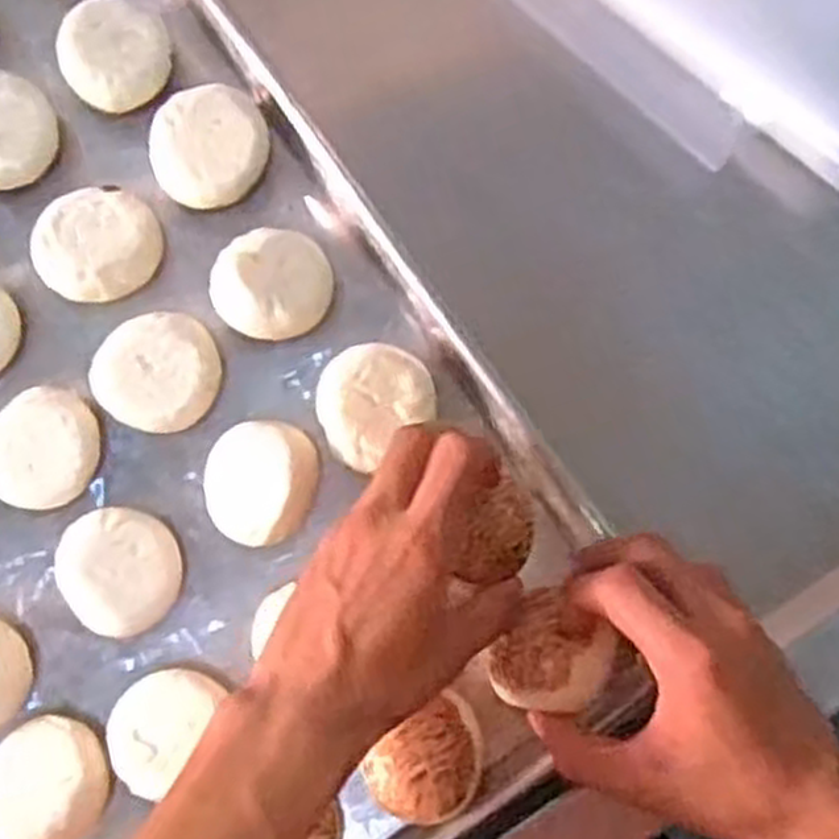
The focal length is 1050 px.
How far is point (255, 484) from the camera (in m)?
0.48
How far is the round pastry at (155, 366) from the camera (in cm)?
50.2
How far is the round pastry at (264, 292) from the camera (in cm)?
50.7
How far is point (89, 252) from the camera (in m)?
0.50
